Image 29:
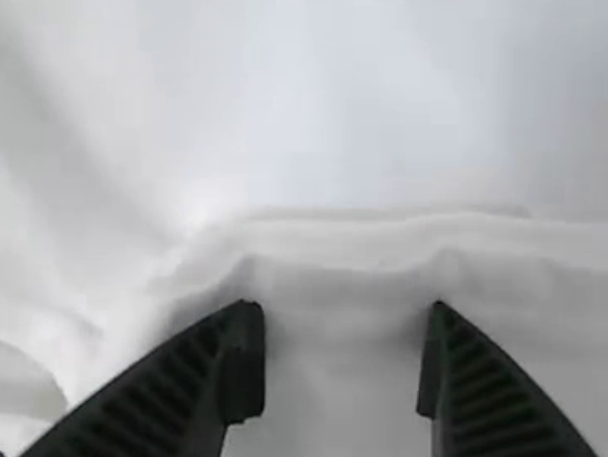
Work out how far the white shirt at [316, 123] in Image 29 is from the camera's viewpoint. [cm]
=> About 12.4cm
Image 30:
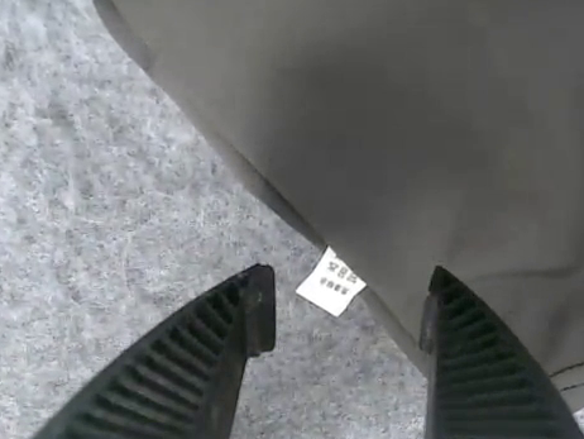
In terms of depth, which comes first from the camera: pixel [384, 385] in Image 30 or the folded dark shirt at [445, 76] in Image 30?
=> The folded dark shirt at [445, 76] in Image 30
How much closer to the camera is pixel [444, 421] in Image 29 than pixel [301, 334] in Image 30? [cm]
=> 11.6cm
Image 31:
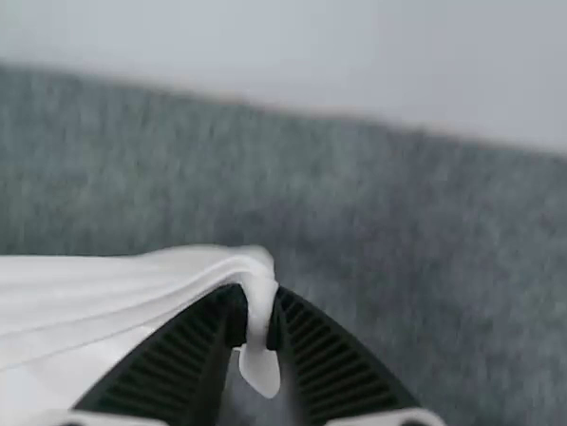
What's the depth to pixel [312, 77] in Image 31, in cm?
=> About 31.0cm
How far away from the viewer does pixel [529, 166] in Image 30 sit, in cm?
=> About 12.9cm
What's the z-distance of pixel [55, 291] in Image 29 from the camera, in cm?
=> About 12.8cm
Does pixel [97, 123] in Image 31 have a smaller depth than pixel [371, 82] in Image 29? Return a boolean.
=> False
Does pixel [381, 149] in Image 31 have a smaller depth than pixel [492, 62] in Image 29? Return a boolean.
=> False
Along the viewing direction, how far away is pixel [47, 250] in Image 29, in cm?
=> About 12.7cm
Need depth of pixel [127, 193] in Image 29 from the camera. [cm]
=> About 12.4cm
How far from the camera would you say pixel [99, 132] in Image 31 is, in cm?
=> About 29.7cm
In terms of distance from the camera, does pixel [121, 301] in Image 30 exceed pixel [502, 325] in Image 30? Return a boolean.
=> True
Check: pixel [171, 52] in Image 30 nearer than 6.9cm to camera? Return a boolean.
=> False
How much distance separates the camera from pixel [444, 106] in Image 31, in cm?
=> About 32.4cm
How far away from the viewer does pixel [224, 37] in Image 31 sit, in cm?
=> About 28.3cm
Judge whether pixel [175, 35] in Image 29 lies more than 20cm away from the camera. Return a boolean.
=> False
